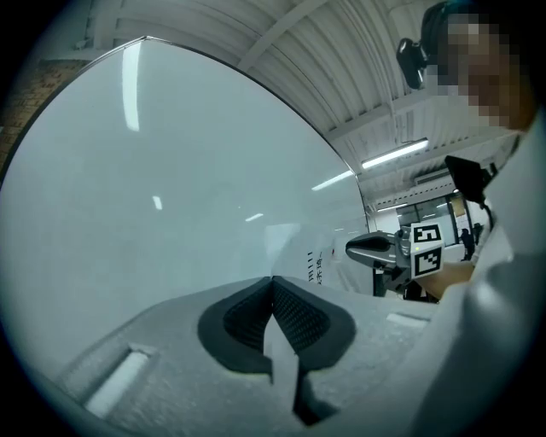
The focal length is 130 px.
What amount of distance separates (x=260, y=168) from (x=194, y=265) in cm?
16.2

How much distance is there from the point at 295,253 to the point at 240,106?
288 mm

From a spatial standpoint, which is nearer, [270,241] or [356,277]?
[270,241]

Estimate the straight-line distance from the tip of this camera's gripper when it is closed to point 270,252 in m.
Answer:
0.068

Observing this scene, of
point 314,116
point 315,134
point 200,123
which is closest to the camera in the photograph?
point 200,123

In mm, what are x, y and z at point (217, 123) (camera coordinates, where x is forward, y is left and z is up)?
(156, 82, 138)

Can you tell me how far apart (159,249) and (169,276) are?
2.6 cm

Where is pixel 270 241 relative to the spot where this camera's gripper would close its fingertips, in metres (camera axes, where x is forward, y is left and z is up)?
(0.071, 0.011, 0.019)

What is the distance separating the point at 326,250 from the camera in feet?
0.933

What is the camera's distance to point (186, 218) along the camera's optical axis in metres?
0.113

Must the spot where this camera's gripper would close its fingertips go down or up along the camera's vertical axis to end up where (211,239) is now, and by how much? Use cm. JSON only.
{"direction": "up", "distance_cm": 3.0}

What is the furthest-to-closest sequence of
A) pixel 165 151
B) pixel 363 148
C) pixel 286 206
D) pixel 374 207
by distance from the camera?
pixel 374 207
pixel 363 148
pixel 286 206
pixel 165 151

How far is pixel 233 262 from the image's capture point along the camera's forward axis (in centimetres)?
13.7

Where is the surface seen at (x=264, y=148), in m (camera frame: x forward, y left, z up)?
(0.212, 0.016, 0.121)

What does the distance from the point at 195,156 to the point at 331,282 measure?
1.180ft

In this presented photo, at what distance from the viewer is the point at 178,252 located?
0.335 ft

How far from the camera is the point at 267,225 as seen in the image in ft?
0.599

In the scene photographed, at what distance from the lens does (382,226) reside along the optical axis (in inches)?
159.78

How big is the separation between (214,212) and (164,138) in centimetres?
10.4

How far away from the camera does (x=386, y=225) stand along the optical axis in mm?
3950

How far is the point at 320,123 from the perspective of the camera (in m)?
1.444

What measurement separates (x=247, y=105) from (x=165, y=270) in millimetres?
301

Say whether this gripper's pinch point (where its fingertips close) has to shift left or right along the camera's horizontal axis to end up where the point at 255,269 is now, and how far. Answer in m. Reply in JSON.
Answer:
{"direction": "left", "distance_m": 0.030}

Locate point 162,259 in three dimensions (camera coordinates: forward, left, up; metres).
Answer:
(0.090, 0.098, -0.038)

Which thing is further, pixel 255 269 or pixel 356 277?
pixel 356 277

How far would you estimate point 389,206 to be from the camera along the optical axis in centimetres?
384.8
